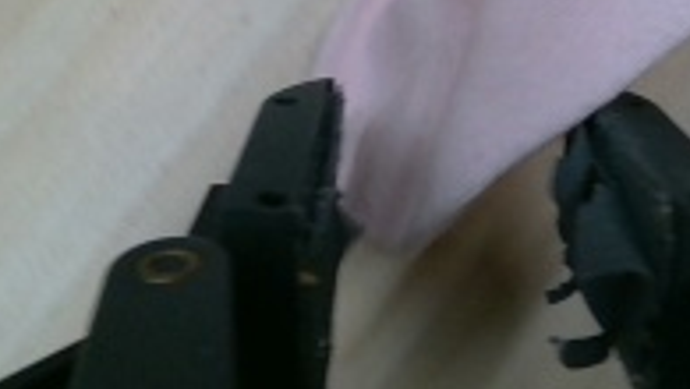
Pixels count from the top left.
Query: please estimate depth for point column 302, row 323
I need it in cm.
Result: 8 centimeters
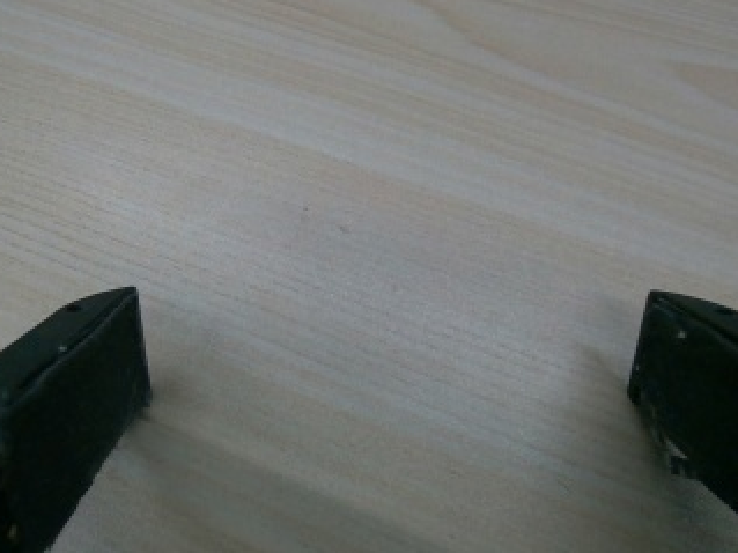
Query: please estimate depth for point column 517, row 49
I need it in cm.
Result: 14 centimeters
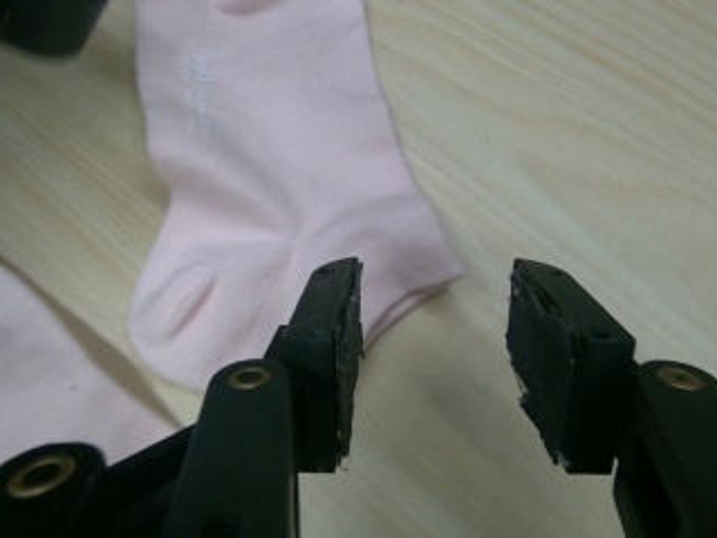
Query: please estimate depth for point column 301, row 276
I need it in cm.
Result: 15 centimeters
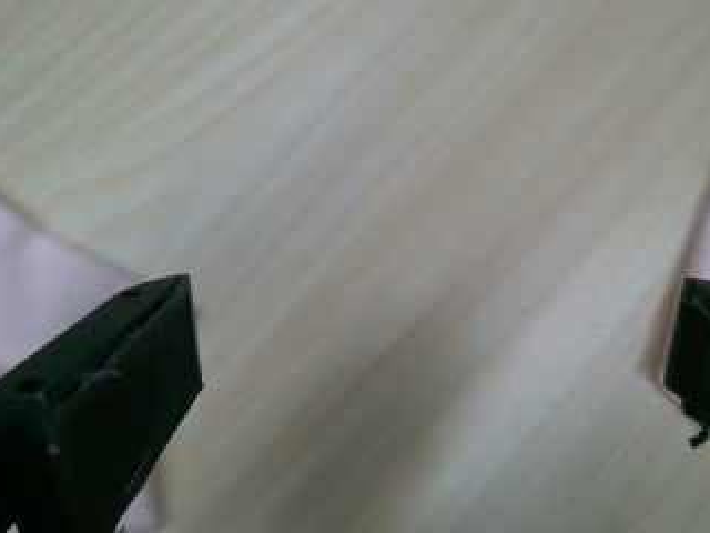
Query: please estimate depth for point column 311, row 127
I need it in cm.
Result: 16 centimeters
